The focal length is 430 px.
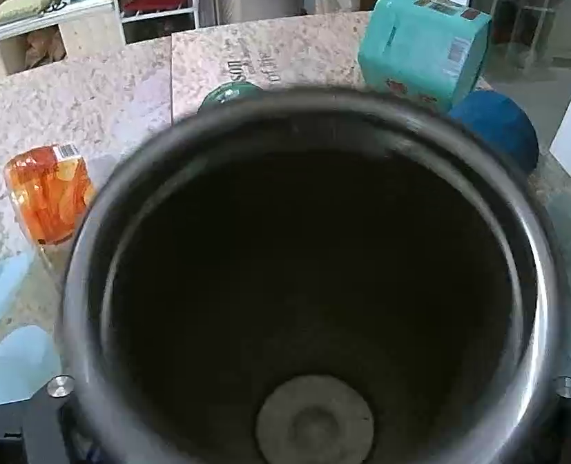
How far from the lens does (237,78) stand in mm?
404

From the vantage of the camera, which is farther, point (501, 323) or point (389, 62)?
point (389, 62)

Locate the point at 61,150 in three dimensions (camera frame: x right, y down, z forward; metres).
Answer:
(-0.155, -0.052, 0.258)

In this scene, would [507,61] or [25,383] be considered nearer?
[25,383]

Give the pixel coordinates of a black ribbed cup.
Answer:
(308, 311)

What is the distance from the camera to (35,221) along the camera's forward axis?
242 millimetres

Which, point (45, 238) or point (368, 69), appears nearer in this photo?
point (45, 238)

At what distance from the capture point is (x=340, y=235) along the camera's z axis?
0.114 meters

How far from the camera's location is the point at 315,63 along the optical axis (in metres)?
0.418

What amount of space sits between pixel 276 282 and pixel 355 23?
1.489 feet

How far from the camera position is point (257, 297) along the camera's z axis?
0.127m

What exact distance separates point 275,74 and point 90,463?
39.5cm

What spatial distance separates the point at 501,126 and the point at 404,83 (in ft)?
0.337

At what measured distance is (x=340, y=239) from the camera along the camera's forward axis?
115mm

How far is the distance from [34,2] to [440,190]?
5.979ft

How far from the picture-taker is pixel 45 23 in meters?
1.324

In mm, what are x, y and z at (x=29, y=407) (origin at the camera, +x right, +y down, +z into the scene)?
(-56, 39, 74)

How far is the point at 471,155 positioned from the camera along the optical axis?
0.084m
